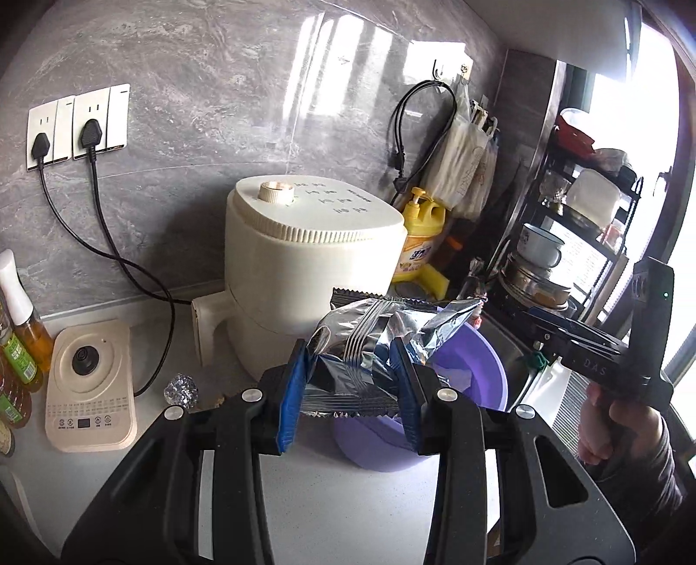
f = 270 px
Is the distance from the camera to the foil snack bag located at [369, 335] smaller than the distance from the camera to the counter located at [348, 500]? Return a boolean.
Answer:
True
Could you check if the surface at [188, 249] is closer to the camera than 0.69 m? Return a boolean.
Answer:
True
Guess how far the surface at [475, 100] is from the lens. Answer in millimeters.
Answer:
Around 539 mm.
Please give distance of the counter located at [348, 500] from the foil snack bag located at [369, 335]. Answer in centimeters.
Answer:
Around 26.8 cm.
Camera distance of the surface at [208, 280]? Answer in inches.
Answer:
Around 17.0 in.
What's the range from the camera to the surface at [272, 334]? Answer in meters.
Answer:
Around 0.279 m.
